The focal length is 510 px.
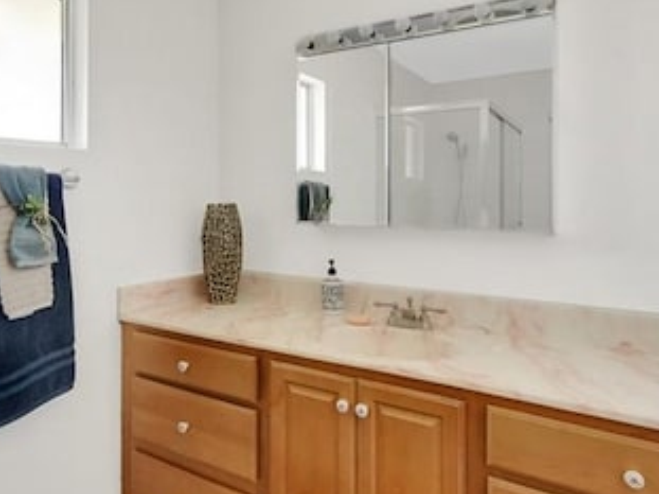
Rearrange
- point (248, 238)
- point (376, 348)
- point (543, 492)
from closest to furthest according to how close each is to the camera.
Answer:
point (543, 492) → point (376, 348) → point (248, 238)

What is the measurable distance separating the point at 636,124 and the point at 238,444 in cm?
157

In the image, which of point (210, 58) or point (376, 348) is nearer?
point (376, 348)

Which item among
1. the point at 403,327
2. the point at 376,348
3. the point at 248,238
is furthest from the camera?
the point at 248,238

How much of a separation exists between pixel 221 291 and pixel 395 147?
2.94ft

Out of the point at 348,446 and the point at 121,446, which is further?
the point at 121,446

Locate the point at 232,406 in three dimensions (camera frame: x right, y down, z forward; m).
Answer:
(-0.34, 0.51, 1.70)

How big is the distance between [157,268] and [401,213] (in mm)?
987

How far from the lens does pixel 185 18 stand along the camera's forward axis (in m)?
2.07

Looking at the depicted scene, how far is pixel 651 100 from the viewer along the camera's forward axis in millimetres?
1663

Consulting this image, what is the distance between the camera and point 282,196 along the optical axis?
2.21m

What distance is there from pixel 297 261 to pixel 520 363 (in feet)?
3.15

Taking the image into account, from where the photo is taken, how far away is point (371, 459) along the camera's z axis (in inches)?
59.9

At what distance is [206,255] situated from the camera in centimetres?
209

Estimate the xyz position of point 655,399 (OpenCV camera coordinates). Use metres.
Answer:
(0.70, 0.32, 1.34)

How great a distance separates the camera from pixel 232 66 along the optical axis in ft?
7.42

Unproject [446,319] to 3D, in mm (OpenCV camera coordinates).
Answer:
(382, 240, 1957)

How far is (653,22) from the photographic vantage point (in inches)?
64.5

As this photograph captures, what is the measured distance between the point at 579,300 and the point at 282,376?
963 millimetres

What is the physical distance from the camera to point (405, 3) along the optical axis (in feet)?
6.32

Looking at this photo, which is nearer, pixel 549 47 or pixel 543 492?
pixel 543 492

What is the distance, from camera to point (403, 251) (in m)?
2.03

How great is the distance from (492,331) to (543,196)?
0.48 metres
